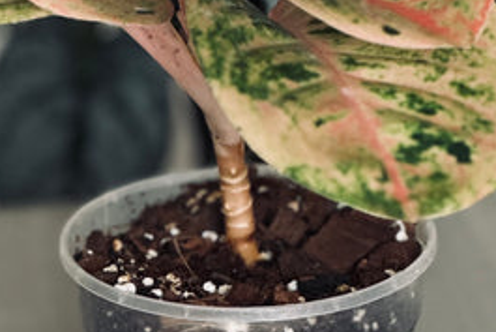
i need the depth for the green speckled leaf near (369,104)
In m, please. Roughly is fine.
0.67 m

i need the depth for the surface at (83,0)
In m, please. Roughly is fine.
0.70 m

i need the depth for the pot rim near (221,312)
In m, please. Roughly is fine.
0.72 m

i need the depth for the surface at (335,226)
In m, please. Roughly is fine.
0.78 m

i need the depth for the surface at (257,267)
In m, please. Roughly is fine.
0.77 m

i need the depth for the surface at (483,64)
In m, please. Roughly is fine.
0.69 m

